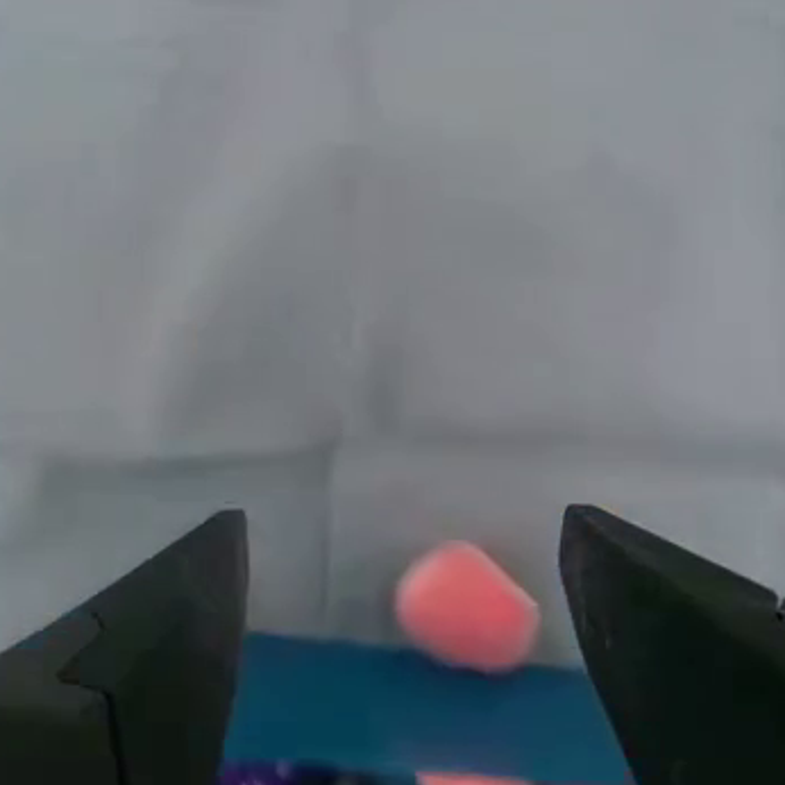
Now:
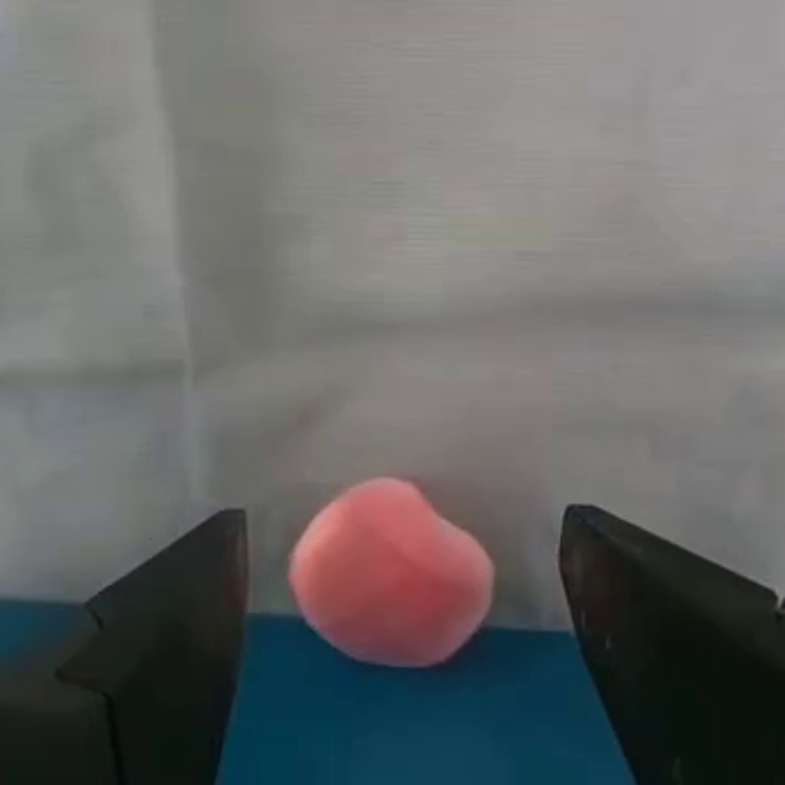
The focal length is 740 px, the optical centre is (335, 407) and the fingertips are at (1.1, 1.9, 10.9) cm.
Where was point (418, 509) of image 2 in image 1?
[483, 563]
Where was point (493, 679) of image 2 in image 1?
[526, 696]
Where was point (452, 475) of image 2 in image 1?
[505, 545]
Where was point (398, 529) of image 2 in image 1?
[472, 578]
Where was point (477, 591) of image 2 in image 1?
[521, 627]
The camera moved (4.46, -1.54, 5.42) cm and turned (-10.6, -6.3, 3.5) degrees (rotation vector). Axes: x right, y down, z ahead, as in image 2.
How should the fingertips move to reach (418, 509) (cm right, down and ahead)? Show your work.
Match in image 1: (483, 563)
Lens distortion: small
Corrected for the turn = (483, 563) rotated by (10.6, 6.3, -3.5) degrees = (571, 414)
Shift in x = 571 - 418 = 153 px
Pixels from centre = 571 - 335 = 236 px
Depth = (focal length * move right - pixels from centre * move ahead) / shift = (740 * 4.46 - 236 * 5.42) / 153 = (3300.4 - 1279.12) / 153 = 2021.28 / 153 = 13.2 cm
Right of the camera = (x - centre x) * depth / focal length = (418 - 335) * 13.2 / 740 = 1.5 cm
Down from the camera = (y - centre y) * depth / focal length = (509 - 407) * 13.2 / 740 = 1.8 cm
Offset = (right, down, depth) - fingertips = (1.5, 1.8, 13.2) - (1.1, 1.9, 10.9) = (0.4, -0.1, 2.3) cm
Is that point where the fingertips would close? no
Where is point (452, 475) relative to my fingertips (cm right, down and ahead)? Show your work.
Match in image 1: (505, 545)
Lens distortion: small
Corrected for the turn = (505, 545) rotated by (10.6, 6.3, -3.5) degrees = (594, 395)
Shift in x = 594 - 452 = 142 px
Pixels from centre = 594 - 335 = 259 px
Depth = (focal length * move right - pixels from centre * move ahead) / shift = (740 * 4.46 - 259 * 5.42) / 142 = (3300.4 - 1403.78) / 142 = 1896.62 / 142 = 13.4 cm
Right of the camera = (x - centre x) * depth / focal length = (452 - 335) * 13.4 / 740 = 2.1 cm
Down from the camera = (y - centre y) * depth / focal length = (475 - 407) * 13.4 / 740 = 1.2 cm
Offset = (right, down, depth) - fingertips = (2.1, 1.2, 13.4) - (1.1, 1.9, 10.9) = (1.0, -0.7, 2.5) cm
Is that point where the fingertips would close? no
